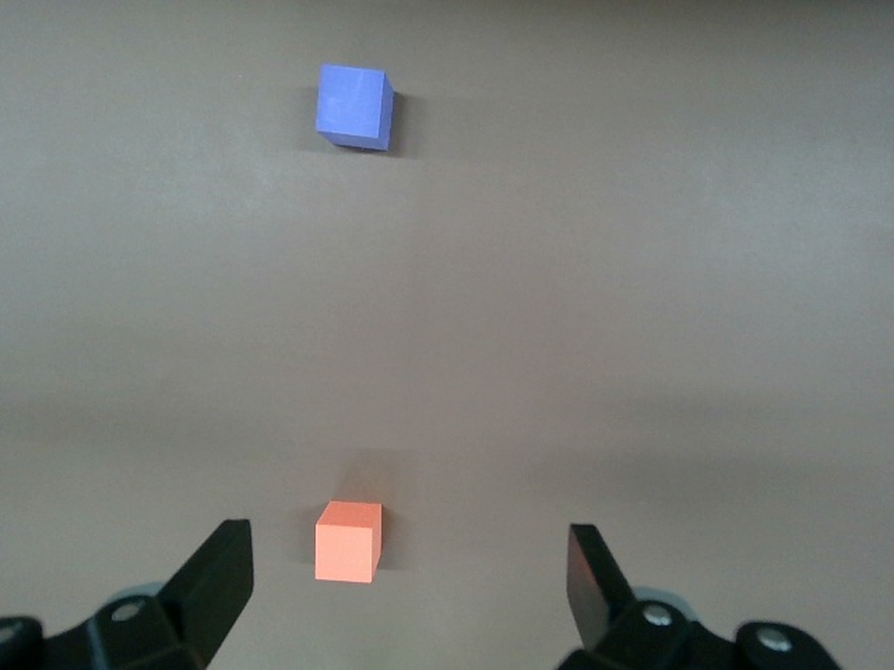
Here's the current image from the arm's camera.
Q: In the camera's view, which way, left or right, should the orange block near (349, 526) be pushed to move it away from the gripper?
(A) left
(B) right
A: (A) left
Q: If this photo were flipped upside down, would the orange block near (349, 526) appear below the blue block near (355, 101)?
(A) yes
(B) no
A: (B) no
